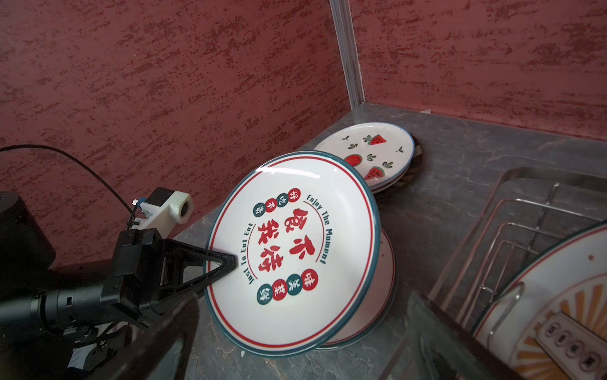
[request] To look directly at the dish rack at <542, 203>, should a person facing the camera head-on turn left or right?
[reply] left
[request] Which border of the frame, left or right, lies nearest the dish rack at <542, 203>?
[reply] right
